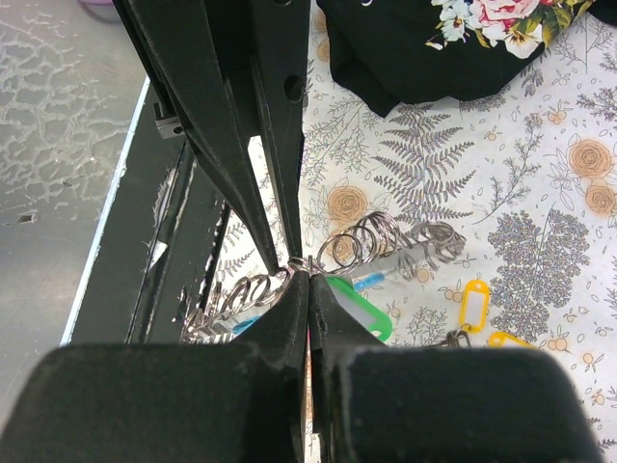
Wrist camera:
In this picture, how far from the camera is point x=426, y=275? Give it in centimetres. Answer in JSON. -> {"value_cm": 35.2}
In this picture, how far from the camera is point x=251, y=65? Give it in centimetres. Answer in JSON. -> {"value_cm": 15.3}
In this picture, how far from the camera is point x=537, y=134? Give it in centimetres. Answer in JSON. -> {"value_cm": 36.9}
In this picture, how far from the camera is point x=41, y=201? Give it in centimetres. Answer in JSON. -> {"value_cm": 40.2}
